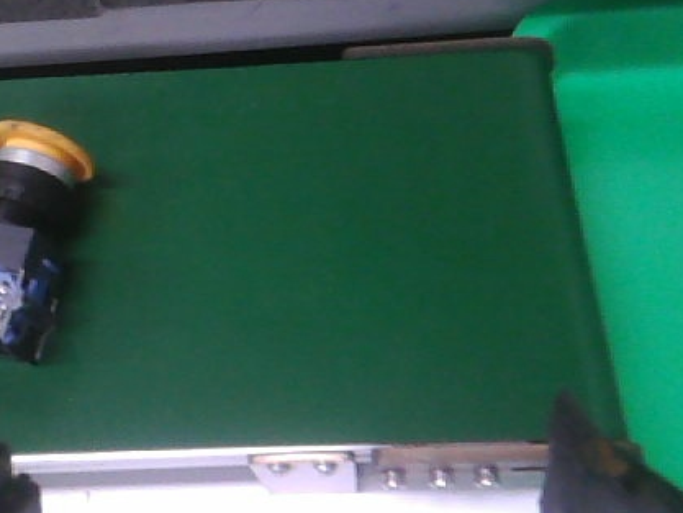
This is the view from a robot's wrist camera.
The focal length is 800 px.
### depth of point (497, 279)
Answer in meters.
approximately 0.275 meters

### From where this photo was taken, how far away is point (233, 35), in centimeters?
approximately 36.5 centimeters

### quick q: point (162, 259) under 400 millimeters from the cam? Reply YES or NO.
YES

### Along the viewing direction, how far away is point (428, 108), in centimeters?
approximately 30.4 centimeters

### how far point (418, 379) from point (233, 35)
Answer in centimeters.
approximately 18.9 centimeters

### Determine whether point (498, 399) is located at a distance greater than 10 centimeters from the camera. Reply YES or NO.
YES

